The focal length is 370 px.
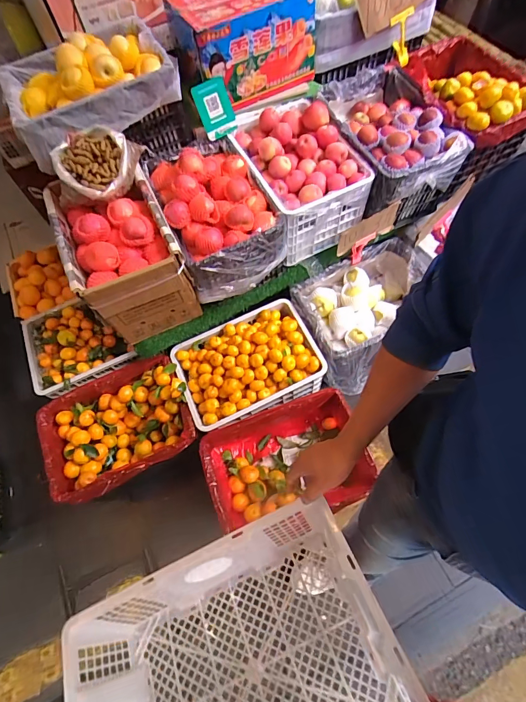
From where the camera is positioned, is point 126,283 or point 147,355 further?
point 147,355

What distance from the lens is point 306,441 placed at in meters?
1.340

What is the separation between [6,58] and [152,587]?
70.01 inches

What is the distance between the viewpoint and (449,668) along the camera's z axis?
3.989 ft

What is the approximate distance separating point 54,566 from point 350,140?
187.0 centimetres

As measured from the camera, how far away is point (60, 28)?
4.239ft

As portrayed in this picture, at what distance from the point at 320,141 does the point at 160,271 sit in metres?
0.752

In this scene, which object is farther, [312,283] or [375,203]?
[312,283]

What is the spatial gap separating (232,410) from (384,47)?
1.501 metres

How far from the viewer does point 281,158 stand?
1.249 metres

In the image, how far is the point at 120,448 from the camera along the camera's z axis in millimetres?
1373

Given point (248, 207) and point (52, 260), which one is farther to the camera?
point (52, 260)

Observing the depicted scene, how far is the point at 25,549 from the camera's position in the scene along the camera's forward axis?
138.0cm

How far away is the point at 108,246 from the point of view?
1.072 metres

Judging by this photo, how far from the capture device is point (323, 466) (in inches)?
22.26

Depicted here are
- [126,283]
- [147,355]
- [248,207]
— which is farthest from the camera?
[147,355]

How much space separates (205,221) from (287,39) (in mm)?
763

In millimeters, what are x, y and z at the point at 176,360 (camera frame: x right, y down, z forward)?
(-317, 33, 1356)

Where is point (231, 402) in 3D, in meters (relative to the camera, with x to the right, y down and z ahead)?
(-0.108, 0.176, 1.262)

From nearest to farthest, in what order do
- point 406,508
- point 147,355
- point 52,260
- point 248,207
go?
point 406,508
point 248,207
point 147,355
point 52,260

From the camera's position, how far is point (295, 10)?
4.203 feet

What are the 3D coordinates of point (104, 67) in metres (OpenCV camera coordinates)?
(-0.494, -0.883, 1.146)

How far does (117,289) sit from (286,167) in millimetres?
705
